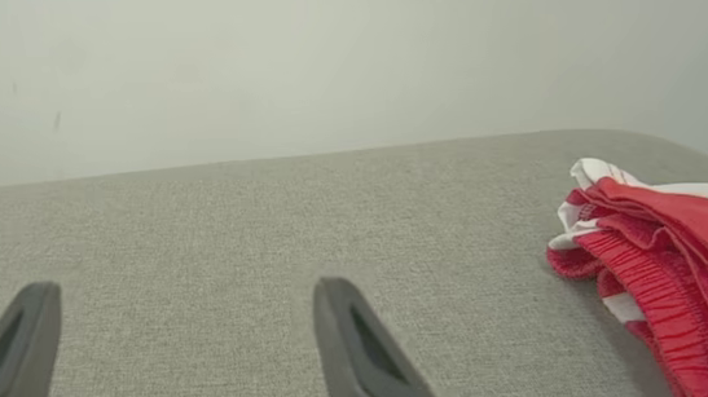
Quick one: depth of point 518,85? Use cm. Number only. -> 65.8
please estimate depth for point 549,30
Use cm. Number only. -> 64.1
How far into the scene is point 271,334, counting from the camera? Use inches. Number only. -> 10.6
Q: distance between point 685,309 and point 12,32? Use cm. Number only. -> 55.3
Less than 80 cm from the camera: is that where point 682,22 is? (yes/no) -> Yes.
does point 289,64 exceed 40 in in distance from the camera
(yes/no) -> No.
